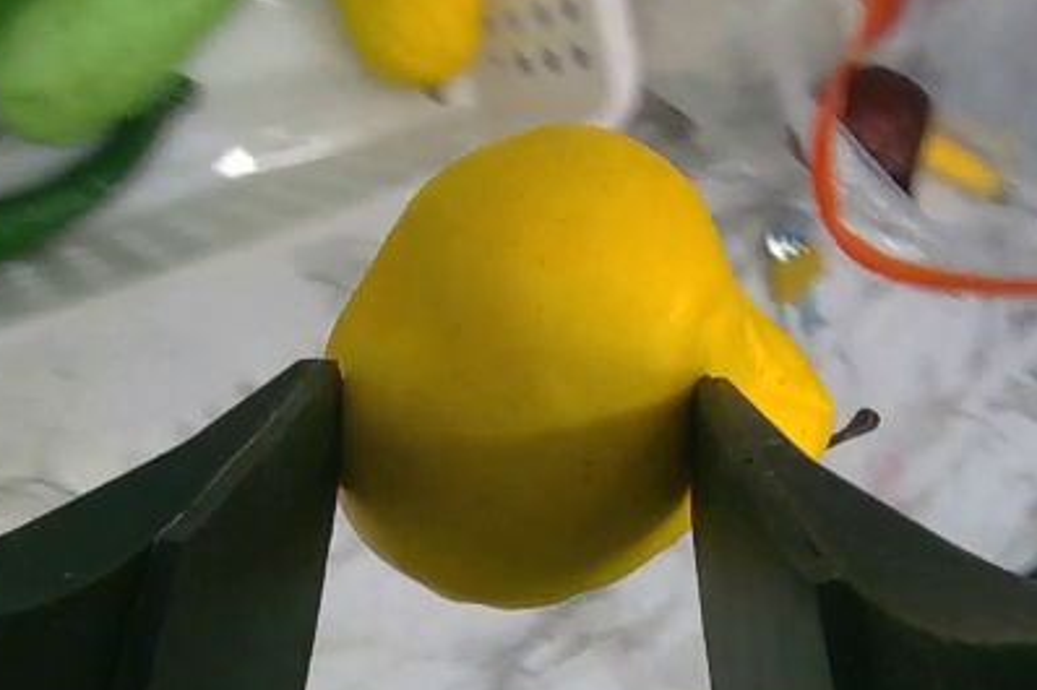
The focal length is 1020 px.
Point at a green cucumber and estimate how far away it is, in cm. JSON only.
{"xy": [102, 37], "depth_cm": 26.8}
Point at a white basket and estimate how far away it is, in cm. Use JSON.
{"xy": [558, 58], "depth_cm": 32.7}
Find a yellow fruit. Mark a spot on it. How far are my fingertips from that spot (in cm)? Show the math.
Where the fingertips would meet: pixel (508, 401), depth ≈ 14.9 cm
Yellow fruit: pixel (530, 331), depth ≈ 13.1 cm
Ahead = object depth - fingertip depth = 13.1 - 14.9 = -1.8 cm
Right of the fingertips ≈ 0.4 cm
Down from the fingertips ≈ -1.1 cm
Distance = sqrt(ahead^2 + right^2 + down^2) = sqrt((-1.8)^2 + 0.4^2 + (-1.1)^2) = 2.1 cm
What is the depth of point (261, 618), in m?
0.109
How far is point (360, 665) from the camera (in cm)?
37.9
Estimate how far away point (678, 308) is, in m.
0.137
